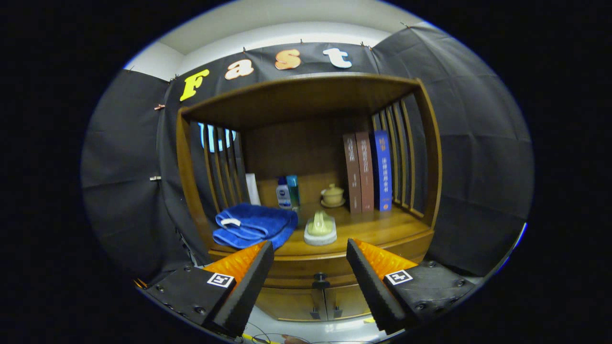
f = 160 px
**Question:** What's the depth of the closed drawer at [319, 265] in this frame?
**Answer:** 0.266 meters

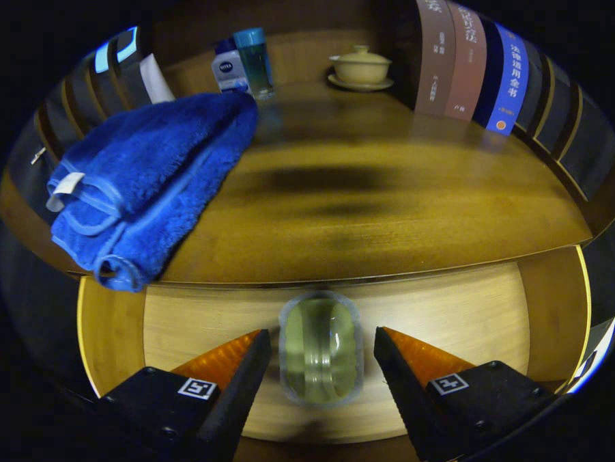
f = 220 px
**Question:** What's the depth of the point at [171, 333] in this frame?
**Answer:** 0.191 meters

